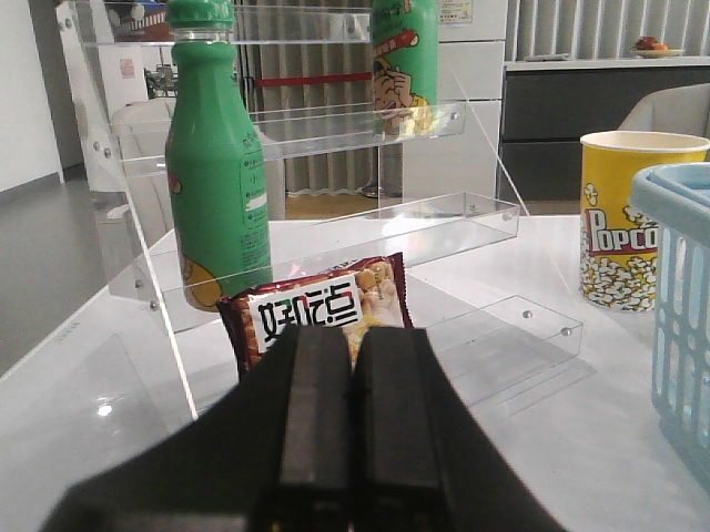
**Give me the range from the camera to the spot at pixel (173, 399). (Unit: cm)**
45.6cm

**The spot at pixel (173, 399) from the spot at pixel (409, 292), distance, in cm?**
29.9cm

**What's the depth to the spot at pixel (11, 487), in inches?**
14.4in

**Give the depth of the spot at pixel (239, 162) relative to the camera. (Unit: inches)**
14.1in

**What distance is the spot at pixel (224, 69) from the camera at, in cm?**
35.0cm

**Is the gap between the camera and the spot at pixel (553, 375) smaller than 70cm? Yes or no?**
yes

